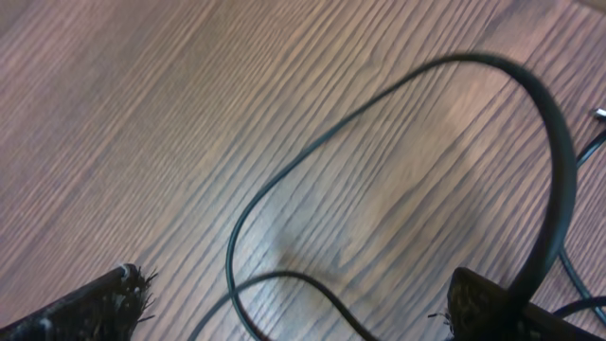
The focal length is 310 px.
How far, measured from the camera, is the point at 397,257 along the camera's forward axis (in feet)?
0.674

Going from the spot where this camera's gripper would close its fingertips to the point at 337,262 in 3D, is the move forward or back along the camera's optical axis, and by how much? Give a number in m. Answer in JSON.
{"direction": "forward", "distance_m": 0.115}

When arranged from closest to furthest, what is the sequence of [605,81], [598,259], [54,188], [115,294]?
[115,294]
[598,259]
[605,81]
[54,188]

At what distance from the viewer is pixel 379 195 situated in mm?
215

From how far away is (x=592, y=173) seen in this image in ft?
0.654

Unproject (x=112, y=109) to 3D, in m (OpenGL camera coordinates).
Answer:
(-0.160, 0.051, -0.260)

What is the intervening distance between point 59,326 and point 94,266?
208 mm

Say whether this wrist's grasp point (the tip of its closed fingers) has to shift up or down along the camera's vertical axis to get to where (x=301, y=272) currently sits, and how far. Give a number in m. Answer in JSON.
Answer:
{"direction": "down", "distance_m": 0.036}

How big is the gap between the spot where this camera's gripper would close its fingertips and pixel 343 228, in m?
0.123

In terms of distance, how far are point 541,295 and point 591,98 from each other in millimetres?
138

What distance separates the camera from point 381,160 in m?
0.220

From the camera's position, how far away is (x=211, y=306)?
0.707 ft

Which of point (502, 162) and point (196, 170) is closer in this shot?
point (502, 162)

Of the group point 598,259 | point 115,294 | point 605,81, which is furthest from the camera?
point 605,81

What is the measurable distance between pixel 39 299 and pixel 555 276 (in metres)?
0.364

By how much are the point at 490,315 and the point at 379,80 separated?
18.9 centimetres

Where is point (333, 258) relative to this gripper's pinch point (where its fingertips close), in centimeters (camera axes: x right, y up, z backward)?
(2.3, -2.6, -11.6)

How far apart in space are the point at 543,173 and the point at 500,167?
2.7cm

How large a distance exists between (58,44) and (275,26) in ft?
0.674

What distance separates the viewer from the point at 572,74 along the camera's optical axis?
0.700 feet

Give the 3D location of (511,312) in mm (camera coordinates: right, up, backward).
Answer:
(47, -32, -68)

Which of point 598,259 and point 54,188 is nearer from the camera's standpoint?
point 598,259

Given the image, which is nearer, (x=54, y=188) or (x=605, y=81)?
(x=605, y=81)

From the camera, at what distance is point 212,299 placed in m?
0.216

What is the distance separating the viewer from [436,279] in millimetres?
199

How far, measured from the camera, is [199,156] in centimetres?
24.0

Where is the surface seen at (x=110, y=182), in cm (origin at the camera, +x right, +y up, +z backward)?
(-15.3, -1.1, -24.6)
